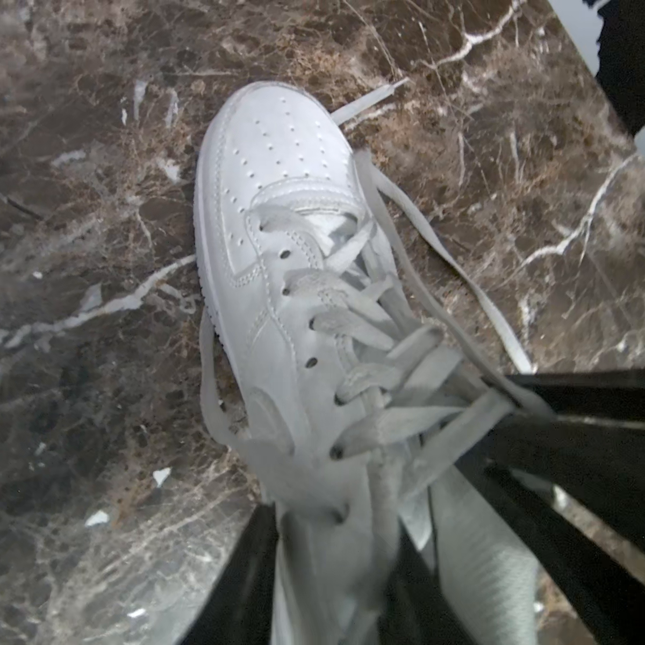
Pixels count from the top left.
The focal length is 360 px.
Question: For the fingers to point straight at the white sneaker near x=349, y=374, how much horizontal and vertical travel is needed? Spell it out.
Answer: zero inches to the right, one inch up

